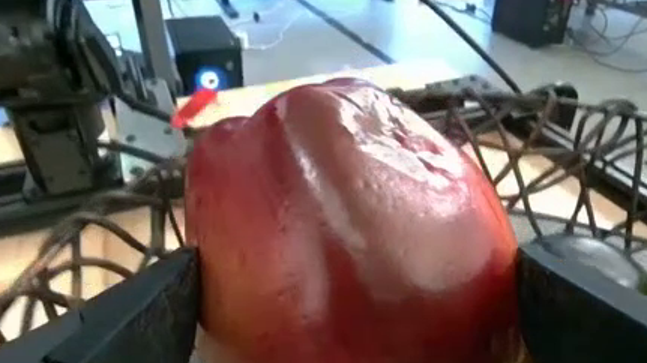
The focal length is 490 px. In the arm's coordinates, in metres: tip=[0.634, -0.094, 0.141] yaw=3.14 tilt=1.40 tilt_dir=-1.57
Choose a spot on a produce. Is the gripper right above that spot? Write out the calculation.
Produce: at (350, 230)
Where the gripper would land: (369, 273)
Error right in the image ~ -0.005 m
Error up in the image ~ -0.014 m (measured in the arm's xy plane; from this camera angle, the point appears above the landing spot)
Image right, in the arm's axes = (cos(yaw), sin(yaw)) = (cos(3.14), sin(3.14)) = (-1.000, 0.002)
Image up, in the arm's axes = (-sin(yaw), cos(yaw)) = (-0.002, -1.000)
Move = error right * image right + error up * image up = -0.005 * (-1.000, 0.002) + (-0.014) * (-0.002, -1.000) = (0.005, 0.014) m
Target = tip + move = (0.634, -0.094) + (0.005, 0.014) = (0.639, -0.080) m
Distance to move = sqrt(0.005**2 + 0.014**2) = 0.015 m
Lined up (within 0.02 m)? 0.015 < 0.02, so yes
